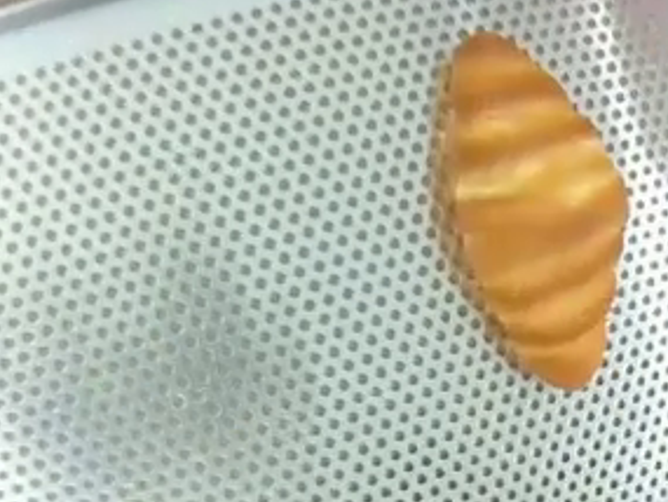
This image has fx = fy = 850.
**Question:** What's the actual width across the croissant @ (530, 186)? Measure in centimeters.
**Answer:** It measures about 7.1 cm.

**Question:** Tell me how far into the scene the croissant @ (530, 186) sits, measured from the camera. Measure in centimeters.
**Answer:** Roughly 30.4 cm.

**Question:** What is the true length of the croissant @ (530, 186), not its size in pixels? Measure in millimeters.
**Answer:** About 140 mm.

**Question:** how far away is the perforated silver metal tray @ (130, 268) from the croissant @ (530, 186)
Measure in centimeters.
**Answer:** Just about 15.5 cm.

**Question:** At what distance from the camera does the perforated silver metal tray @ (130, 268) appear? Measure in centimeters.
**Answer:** About 32.0 cm.

